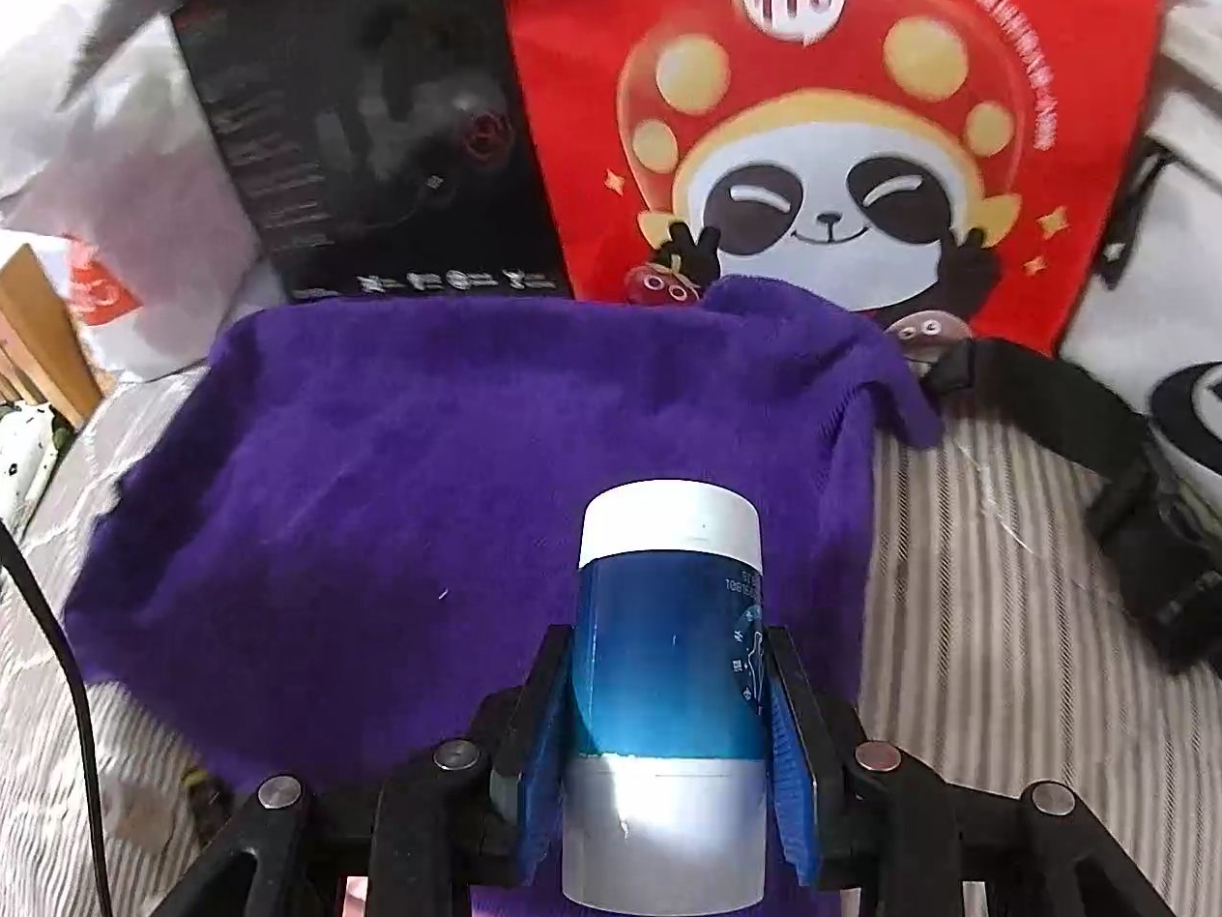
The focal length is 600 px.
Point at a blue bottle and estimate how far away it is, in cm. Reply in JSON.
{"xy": [665, 665], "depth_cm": 9.5}
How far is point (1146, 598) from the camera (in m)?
0.160
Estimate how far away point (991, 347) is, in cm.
21.2
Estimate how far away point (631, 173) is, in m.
0.205
